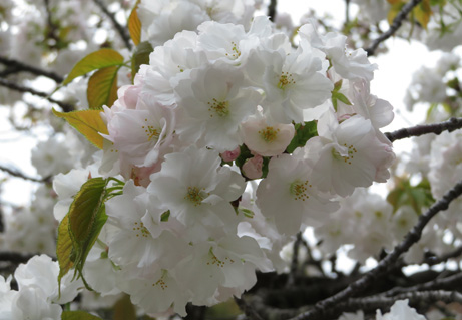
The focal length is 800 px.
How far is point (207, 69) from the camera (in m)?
0.411
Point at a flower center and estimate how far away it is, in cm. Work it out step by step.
Location: (343, 157)
Edges: (332, 155), (357, 151)
Span in pixels = √((357 - 332)² + (155 - 151)²) = 25 px
Real span ≈ 1.4 cm
Distance from the camera = focal length × real span / span in pixels = 800 × 1.4 / 25 = 44.8 cm
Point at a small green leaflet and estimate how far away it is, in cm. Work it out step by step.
Location: (82, 225)
Edges: (59, 282), (101, 178)
Span in pixels = √((101 - 59)² + (282 - 178)²) = 112 px
Real span ≈ 6.2 cm
Distance from the camera = focal length × real span / span in pixels = 800 × 6.2 / 112 = 44.3 cm
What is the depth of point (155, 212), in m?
0.417
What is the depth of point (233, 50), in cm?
43.5
